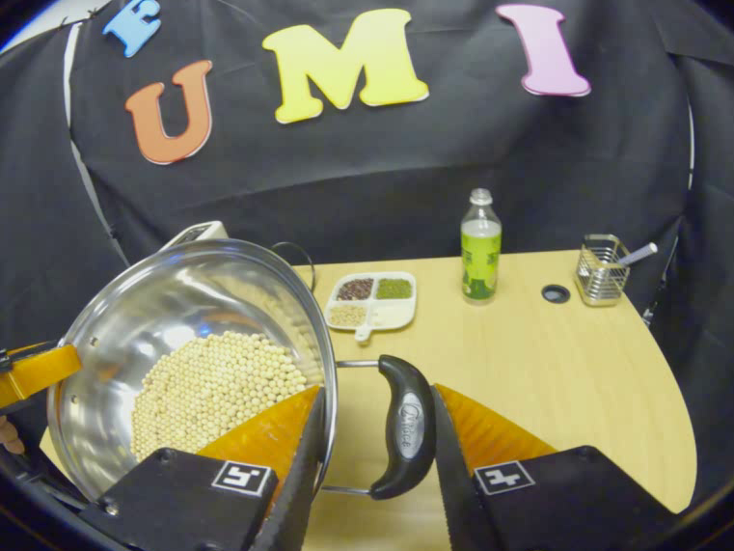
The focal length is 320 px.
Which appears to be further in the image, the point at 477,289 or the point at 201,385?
the point at 477,289

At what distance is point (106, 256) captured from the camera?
2.332 feet

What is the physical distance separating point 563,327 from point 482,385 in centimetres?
18.1

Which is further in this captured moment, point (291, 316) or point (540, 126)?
point (540, 126)

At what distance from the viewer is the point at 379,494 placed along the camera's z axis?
9.4 centimetres

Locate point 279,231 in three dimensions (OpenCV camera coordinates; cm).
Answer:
(-23.9, -13.6, 81.3)

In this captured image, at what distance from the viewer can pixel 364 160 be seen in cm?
68.5

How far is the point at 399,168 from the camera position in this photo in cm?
68.4

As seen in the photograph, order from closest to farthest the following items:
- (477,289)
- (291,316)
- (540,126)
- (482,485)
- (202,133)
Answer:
(482,485)
(291,316)
(477,289)
(540,126)
(202,133)

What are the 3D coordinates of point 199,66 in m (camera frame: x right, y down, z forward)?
(-0.437, -0.606, 0.530)

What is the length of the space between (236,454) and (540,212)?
0.813 metres

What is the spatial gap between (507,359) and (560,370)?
0.271 feet

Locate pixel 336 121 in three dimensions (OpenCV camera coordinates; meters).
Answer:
(-0.073, -0.404, 0.635)

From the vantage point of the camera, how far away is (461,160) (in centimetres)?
65.0

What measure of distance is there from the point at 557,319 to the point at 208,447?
0.511 m

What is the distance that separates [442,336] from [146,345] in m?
0.406

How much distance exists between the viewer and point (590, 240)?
46.6 centimetres

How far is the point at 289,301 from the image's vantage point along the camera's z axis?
20.3 centimetres

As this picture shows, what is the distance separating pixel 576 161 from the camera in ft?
1.916

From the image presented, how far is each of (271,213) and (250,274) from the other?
612mm

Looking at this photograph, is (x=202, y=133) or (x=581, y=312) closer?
(x=581, y=312)

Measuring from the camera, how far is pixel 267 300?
0.735ft

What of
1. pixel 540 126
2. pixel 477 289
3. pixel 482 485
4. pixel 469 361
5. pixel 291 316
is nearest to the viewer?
pixel 482 485
